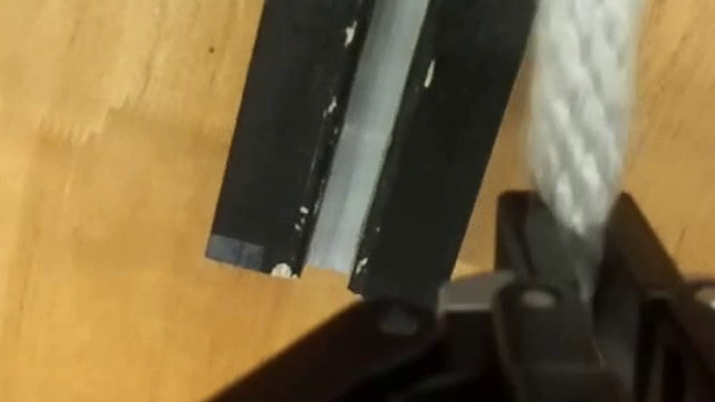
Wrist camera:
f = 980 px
| depth offset point (42, 245) relative to point (449, 350) (mm) | 222 |
| the groove near (401, 14) camera range (mm) | 250 |
| which farther point (35, 203) or point (485, 317) | point (35, 203) |
